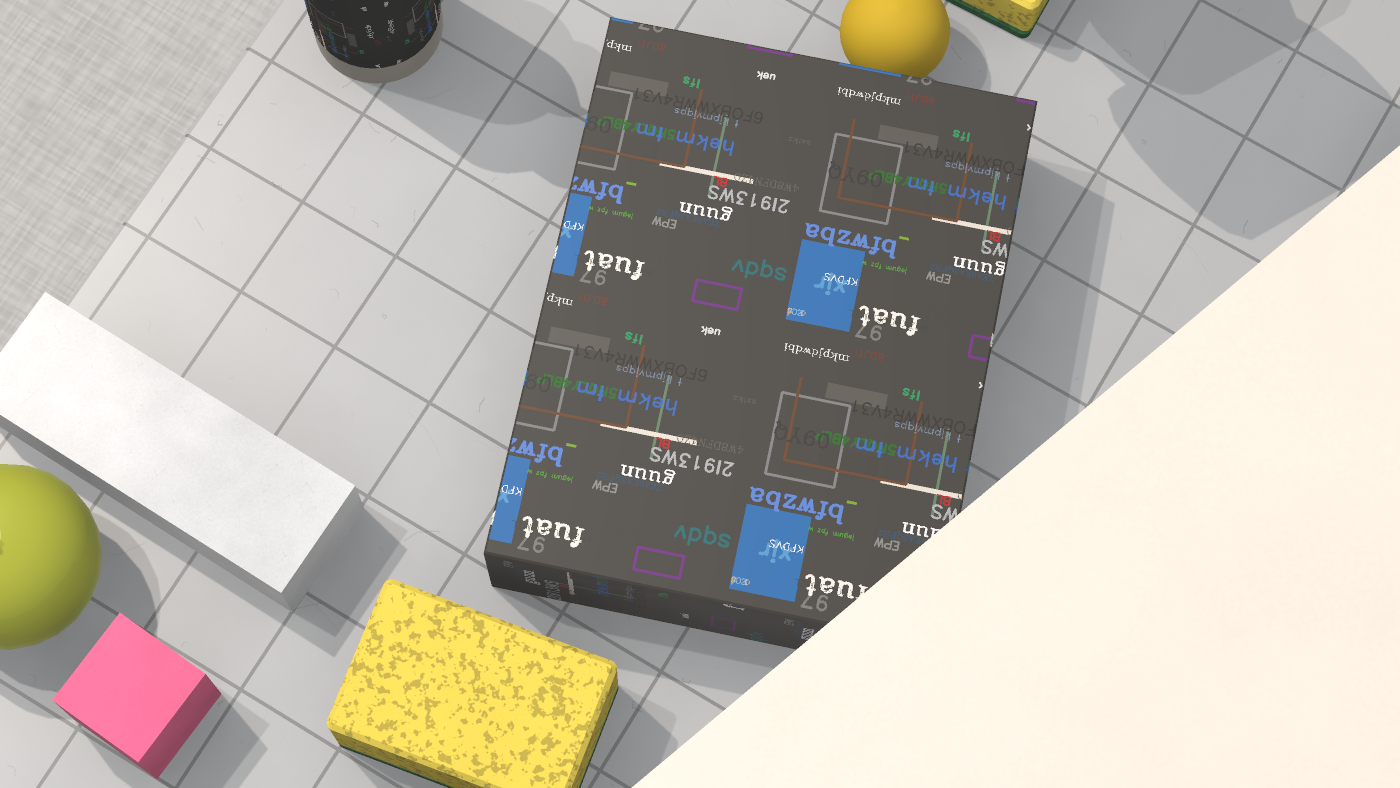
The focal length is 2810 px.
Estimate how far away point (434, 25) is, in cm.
109.1
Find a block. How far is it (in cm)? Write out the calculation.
Pixel: (172, 452)
Edges: (132, 509), (206, 393)
Apparent span = √((206 − 132)² + (509 − 393)²) = 138 px
Real span ≈ 5.0 cm
Distance from the camera = focal length × real span / apparent span = 2810 × 5.0 / 138 = 101.8 cm
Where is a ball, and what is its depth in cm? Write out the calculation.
Pixel: (895, 35)
Edges: (840, 39), (948, 39)
Apparent span = 948 − 840 = 108 px
Real span ≈ 4.1 cm
Distance from the camera = focal length × real span / apparent span = 2810 × 4.1 / 108 = 106.7 cm
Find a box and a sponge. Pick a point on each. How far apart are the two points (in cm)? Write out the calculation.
Box: at (757, 335), depth ≈ 102.1 cm
Sponge: at (470, 697), depth ≈ 99.4 cm
Offset in the image plane ≈ 16.4 cm
Depth offset = 102.1 − 99.4 = 2.7 cm
Straight-line distance = √(offset in the image plane² + depth offset²) = √(16.4² + 2.7²) = 16.6 cm
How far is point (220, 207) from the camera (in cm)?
109.0
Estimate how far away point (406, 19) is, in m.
1.060
